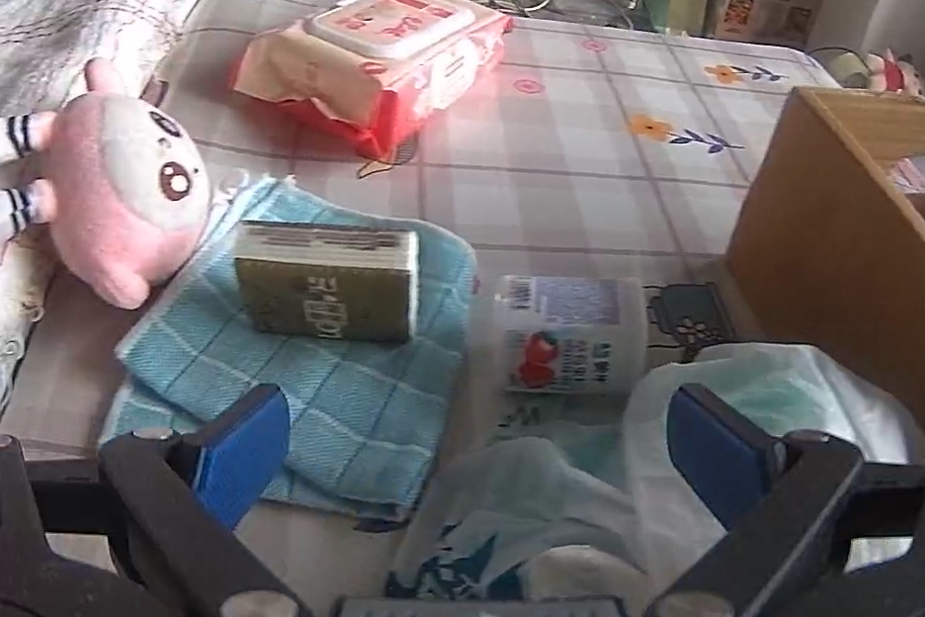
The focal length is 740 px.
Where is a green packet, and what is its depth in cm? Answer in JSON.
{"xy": [329, 282], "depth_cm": 29.4}
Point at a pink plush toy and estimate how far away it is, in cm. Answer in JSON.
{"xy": [126, 193], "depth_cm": 28.9}
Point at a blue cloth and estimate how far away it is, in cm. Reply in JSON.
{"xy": [314, 381], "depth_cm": 30.5}
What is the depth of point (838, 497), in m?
0.078
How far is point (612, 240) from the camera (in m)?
0.422
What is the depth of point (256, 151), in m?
0.442
